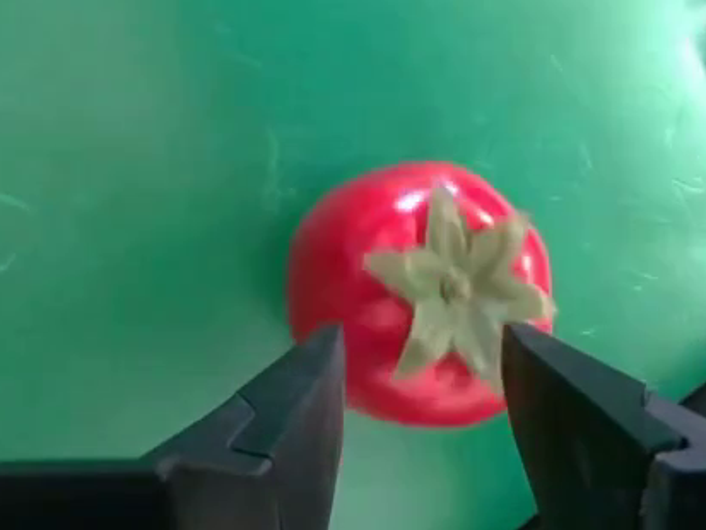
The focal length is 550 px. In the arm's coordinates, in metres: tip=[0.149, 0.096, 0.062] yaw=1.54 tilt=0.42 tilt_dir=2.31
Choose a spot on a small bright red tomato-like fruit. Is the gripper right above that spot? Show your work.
Small bright red tomato-like fruit: pixel (417, 267)
Where the gripper would land: (404, 323)
Offset right in the image ≈ 0.005 m
Offset up in the image ≈ 0.013 m
Image right, in the arm's axes = (cos(yaw), sin(yaw)) = (cos(1.54), sin(1.54)) = (0.031, 1.000)
Image up, in the arm's axes = (-sin(yaw), cos(yaw)) = (-1.000, 0.031)
Move = offset right × image right + offset up × image up = 0.005 × (0.031, 1.000) + 0.013 × (-1.000, 0.031) = (-0.013, 0.005) m
Goal = tip + move = (0.149, 0.096) + (-0.013, 0.005) = (0.136, 0.101) m
Distance to move = √((-0.013)² + 0.005²) = 0.014 m
Lined up (within 0.02 m)? 0.014 < 0.02, so yes
